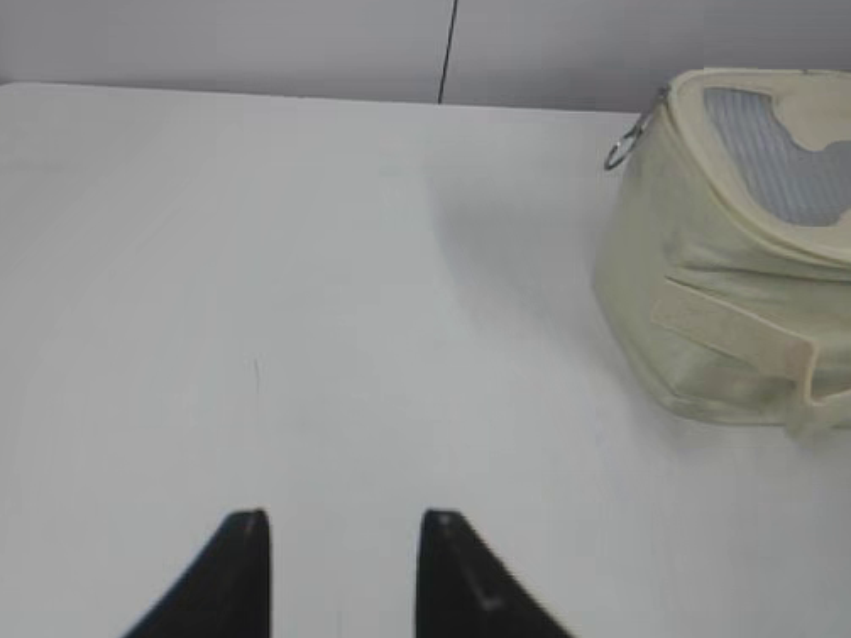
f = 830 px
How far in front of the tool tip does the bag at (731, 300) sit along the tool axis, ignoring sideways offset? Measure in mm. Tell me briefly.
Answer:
Looks like 314 millimeters.
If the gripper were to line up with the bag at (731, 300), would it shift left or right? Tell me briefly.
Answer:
For the bag at (731, 300), it's right.
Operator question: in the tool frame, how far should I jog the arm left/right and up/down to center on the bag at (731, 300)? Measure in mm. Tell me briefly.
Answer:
Move 205 millimeters to the right and 61 millimeters down.
